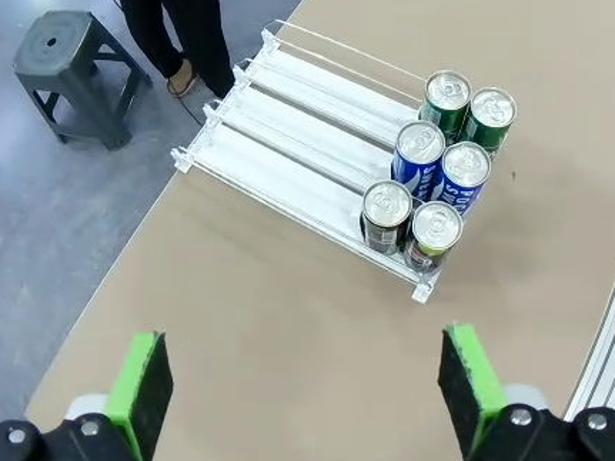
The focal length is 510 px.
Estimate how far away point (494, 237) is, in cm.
61.9
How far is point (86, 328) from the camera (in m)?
0.62
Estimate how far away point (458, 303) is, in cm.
59.2
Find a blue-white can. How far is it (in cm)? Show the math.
Location: (420, 142)
Edges: (394, 153), (439, 164)
Size in pixels = sqrt((439 - 394)^2 + (164 - 153)^2) = 46 px
True size: about 4.8 cm
Distance = focal length * true size / size in pixels = 510 * 4.8 / 46 = 53.2 cm
